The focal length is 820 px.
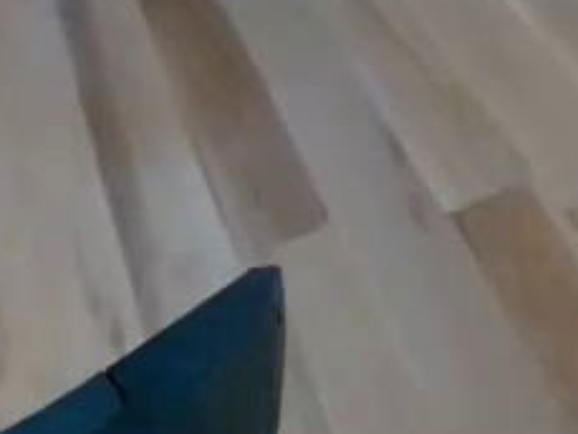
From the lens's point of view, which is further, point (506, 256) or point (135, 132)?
point (135, 132)

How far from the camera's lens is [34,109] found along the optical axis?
433 mm

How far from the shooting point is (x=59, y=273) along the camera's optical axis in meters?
0.367

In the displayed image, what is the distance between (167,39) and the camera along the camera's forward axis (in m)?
0.448

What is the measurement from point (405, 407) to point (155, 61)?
0.766 ft

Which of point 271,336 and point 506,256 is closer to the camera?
point 271,336

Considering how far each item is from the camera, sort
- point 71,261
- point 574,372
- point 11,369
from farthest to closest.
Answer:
point 71,261 > point 11,369 > point 574,372

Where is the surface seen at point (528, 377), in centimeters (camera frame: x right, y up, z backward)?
(8.9, -5.9, -29.9)

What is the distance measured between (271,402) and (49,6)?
0.435m

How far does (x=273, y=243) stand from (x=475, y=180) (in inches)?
3.64

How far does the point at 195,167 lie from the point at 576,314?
18.4 cm

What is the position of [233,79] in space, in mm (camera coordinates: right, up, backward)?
(-27, 71, -420)

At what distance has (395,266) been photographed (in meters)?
0.337

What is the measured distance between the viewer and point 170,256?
0.362 meters

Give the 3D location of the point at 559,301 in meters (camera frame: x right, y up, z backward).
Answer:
(0.106, -0.033, -0.314)

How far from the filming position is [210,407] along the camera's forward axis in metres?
0.075

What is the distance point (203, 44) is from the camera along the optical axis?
44.0 cm

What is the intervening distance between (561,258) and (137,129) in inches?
8.37

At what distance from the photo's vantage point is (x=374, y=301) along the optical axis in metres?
0.330

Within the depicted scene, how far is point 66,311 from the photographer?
1.165ft

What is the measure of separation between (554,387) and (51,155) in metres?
0.258

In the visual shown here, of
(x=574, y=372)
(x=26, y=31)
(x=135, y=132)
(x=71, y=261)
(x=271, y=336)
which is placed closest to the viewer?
(x=271, y=336)

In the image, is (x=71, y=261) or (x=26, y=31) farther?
(x=26, y=31)
